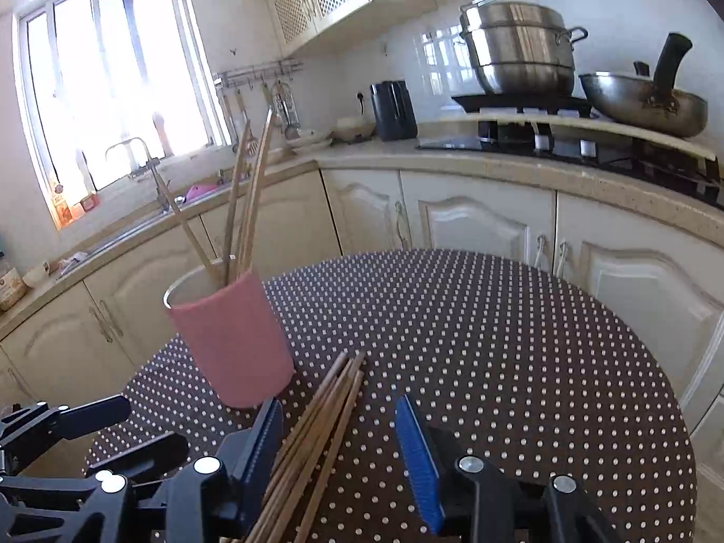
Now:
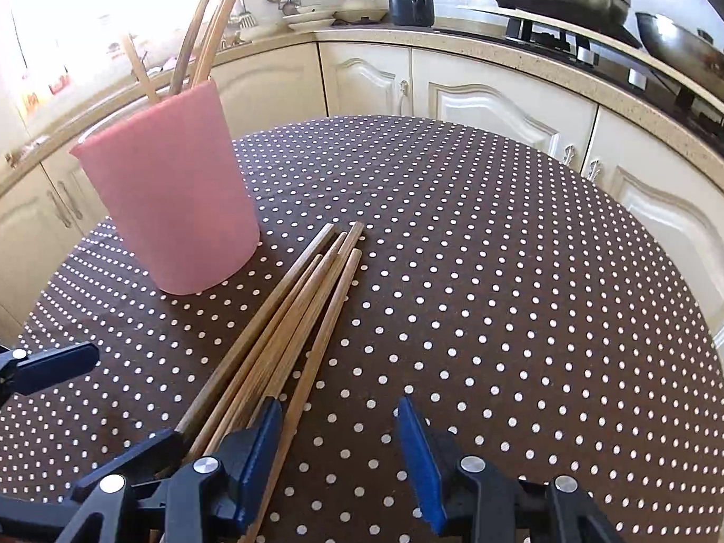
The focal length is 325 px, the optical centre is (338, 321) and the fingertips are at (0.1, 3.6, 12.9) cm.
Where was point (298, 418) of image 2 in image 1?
[324, 486]
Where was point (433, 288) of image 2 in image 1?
[427, 393]
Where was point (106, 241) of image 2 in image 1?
[171, 366]
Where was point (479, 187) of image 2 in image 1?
[459, 309]
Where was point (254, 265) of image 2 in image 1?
[292, 387]
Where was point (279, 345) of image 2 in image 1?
[315, 433]
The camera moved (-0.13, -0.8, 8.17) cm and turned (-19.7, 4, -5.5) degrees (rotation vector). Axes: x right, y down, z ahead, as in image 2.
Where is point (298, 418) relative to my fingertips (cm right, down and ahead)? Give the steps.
Match in image 1: (324, 486)
Lens distortion: too large to triangulate
Depth ≈ 12.5 cm
Right of the camera ≈ -1.6 cm
Down from the camera ≈ 3.9 cm
Offset = (right, down, depth) − fingertips = (-1.6, 3.9, 12.5) − (0.1, 3.6, 12.9) = (-1.7, 0.3, -0.4) cm
Between the fingers? yes
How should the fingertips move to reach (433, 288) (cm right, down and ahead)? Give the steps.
Match in image 1: (427, 393)
Lens distortion: small
Without the rotation = (427, 393) rotated by (19.7, -4, 5.5) degrees = (400, 287)
Disparity in x = 400 − 433 = -33 px
Pixels from centre = 400 − 338 = 62 px
Depth = (focal length × move right − pixels from centre × move ahead) ÷ disparity = (325 × (-0.13) − 62 × 8.17) ÷ (-33) = (-42.25 − 506.54) ÷ (-33) = -548.79 ÷ (-33) = 16.6 cm
Right of the camera ≈ 5.0 cm
Down from the camera ≈ -1.8 cm
Offset = (right, down, depth) − fingertips = (5.0, -1.8, 16.6) − (0.1, 3.6, 12.9) = (4.9, -5.4, 3.7) cm
Between the fingers? no
